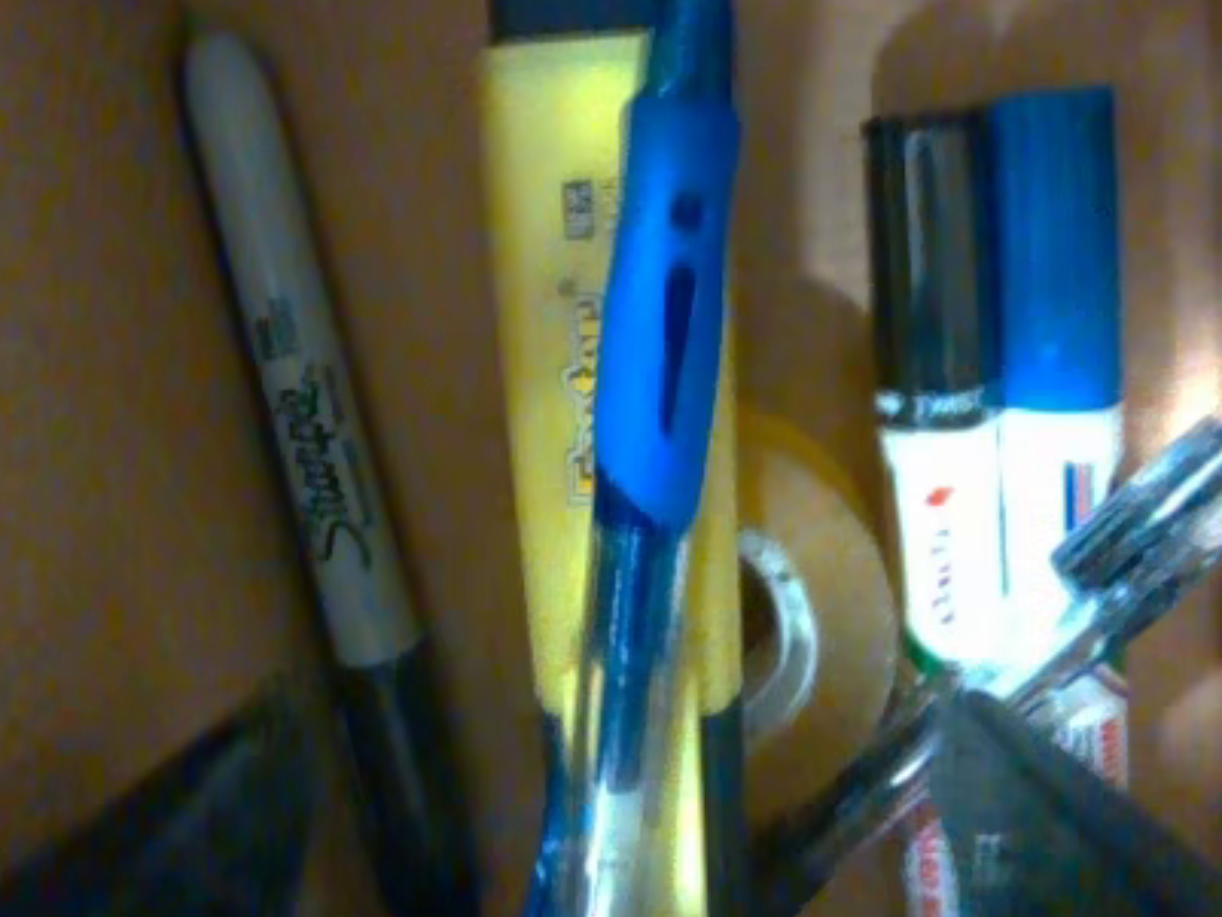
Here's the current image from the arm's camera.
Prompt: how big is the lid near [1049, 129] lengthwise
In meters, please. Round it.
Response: 0.04

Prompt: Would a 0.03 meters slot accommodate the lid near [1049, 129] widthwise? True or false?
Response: true

